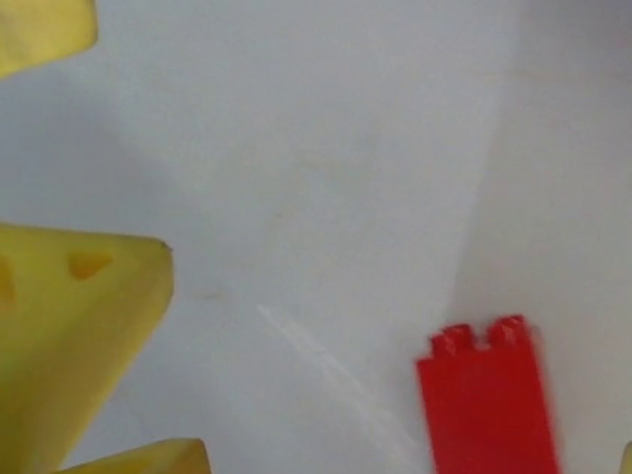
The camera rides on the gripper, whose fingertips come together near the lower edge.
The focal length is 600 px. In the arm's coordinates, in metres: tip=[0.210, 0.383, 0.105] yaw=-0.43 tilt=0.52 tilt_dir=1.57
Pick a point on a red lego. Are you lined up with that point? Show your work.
Red lego: at (486, 409)
Spot straight below the gripper: (469, 389)
Offset right in the picture ≈ 0.005 m
Offset up in the picture ≈ -0.006 m
Picture right, in the arm's axes = (cos(yaw), sin(yaw)) = (cos(-0.43), sin(-0.43)) = (0.909, -0.417)
Picture up, in the arm's axes = (-sin(yaw), cos(yaw)) = (0.417, 0.909)
Move = offset right × picture right + offset up × picture up = 0.005 × (0.909, -0.417) + (-0.006) × (0.417, 0.909) = (0.002, -0.008) m
New position = tip + move = (0.210, 0.383) + (0.002, -0.008) = (0.212, 0.375) m
Length of the move = √(0.002² + (-0.008)²) = 0.008 m
Lined up (within 0.02 m)? 0.008 < 0.02, so yes
